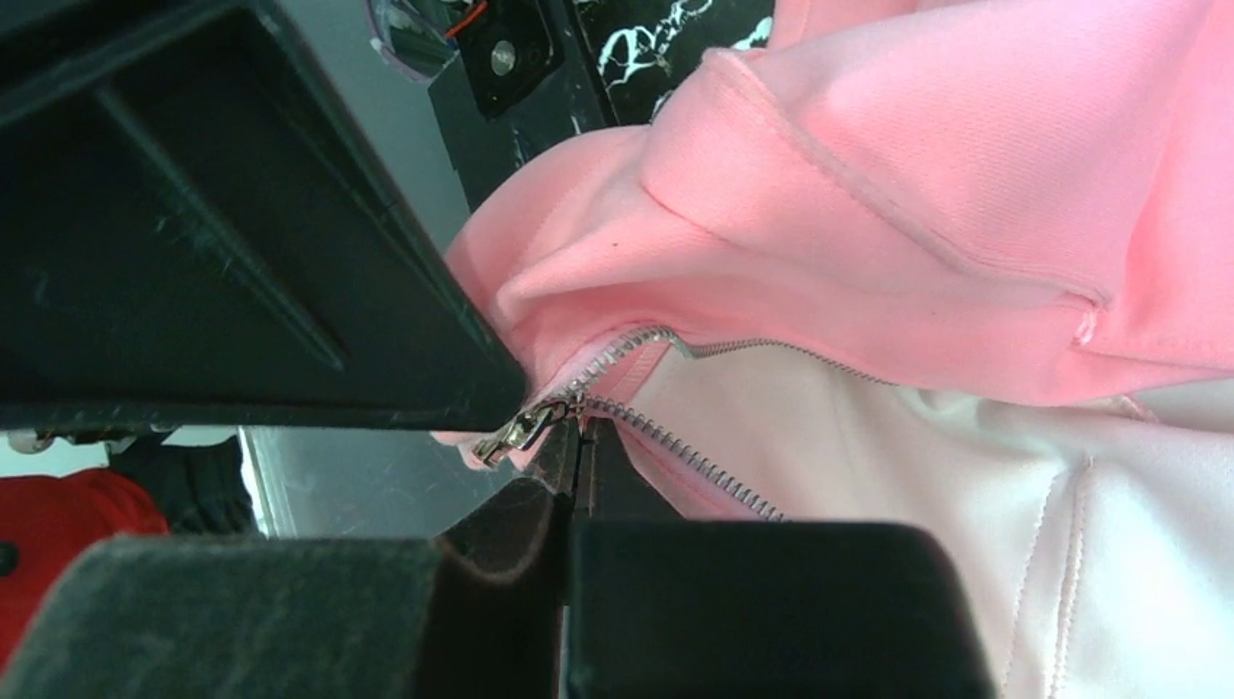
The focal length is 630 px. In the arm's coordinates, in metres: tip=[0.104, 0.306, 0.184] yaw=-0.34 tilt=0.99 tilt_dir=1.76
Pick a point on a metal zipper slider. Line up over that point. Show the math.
Metal zipper slider: at (550, 411)
Going straight down, the gripper lands at: (812, 377)
Offset right in the image ≈ 0.001 m
Offset up in the image ≈ 0.007 m (measured in the arm's xy plane; from this camera angle, the point appears below the landing spot)
Image right, in the arm's axes = (cos(yaw), sin(yaw)) = (cos(-0.34), sin(-0.34)) = (0.943, -0.333)
Image up, in the arm's axes = (-sin(yaw), cos(yaw)) = (0.333, 0.943)
Move = offset right · image right + offset up · image up = 0.001 · (0.943, -0.333) + 0.007 · (0.333, 0.943) = (0.003, 0.006) m
New position = tip + move = (0.104, 0.306) + (0.003, 0.006) = (0.107, 0.312) m
Length of the move = √(0.003² + 0.006²) = 0.007 m
Already lined up (within 0.02 m)? 0.007 < 0.02, so yes
